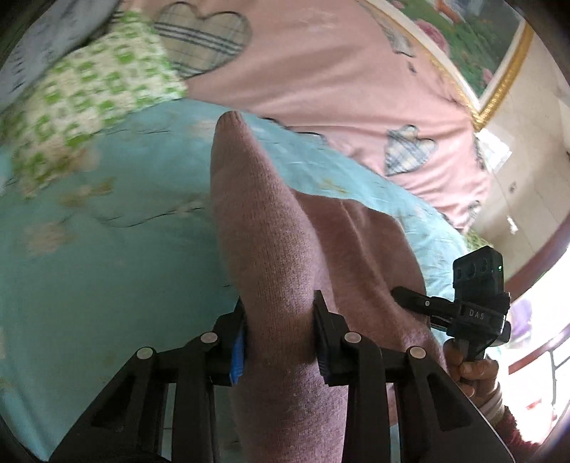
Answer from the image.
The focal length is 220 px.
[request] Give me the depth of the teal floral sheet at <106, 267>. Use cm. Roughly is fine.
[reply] Around 17 centimetres.
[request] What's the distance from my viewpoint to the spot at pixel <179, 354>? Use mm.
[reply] Around 70 millimetres.
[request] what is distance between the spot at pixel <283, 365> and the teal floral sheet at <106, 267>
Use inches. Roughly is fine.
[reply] Around 8 inches.
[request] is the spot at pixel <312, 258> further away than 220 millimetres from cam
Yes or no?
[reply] No.
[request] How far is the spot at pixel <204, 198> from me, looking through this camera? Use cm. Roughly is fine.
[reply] Around 28 centimetres.
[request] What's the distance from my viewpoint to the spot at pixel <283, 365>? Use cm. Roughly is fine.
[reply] Around 9 centimetres.
